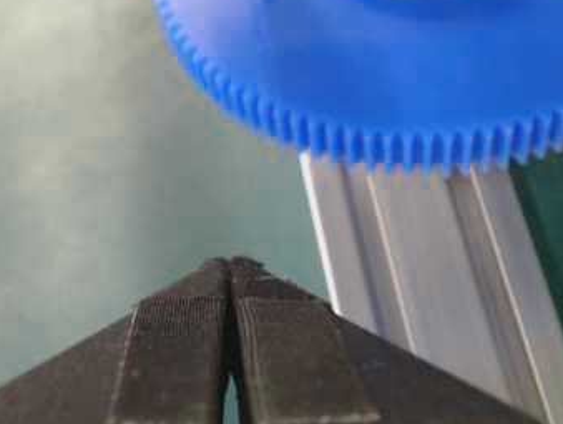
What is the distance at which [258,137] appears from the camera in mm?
361

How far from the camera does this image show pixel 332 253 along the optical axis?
0.308 m

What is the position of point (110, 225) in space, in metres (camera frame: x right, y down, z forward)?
(-0.056, 0.004, 0.350)

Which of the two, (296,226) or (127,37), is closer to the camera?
(296,226)

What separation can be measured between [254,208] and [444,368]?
0.088 metres

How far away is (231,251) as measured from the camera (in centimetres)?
33.8

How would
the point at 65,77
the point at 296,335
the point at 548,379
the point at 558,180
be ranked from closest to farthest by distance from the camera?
the point at 296,335 < the point at 548,379 < the point at 558,180 < the point at 65,77

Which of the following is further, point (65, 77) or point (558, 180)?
point (65, 77)

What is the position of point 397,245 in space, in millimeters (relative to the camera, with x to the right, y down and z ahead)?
(33, 9, 307)

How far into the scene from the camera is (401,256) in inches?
12.04

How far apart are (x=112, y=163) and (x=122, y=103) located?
0.99 inches

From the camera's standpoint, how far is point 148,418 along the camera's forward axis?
3.81 inches

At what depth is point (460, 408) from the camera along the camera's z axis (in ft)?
0.322

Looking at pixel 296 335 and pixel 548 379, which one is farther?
pixel 548 379

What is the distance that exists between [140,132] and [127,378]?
26.8 centimetres

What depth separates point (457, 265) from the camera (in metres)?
0.302

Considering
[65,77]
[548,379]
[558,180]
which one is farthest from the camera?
[65,77]

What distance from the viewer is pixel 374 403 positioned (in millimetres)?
100

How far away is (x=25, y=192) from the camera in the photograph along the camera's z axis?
36.2cm

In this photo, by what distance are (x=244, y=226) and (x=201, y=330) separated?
22.0 cm

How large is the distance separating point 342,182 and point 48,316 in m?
0.101

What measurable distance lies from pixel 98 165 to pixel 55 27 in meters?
0.068

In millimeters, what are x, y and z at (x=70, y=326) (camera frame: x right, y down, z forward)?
(-65, 36, 332)
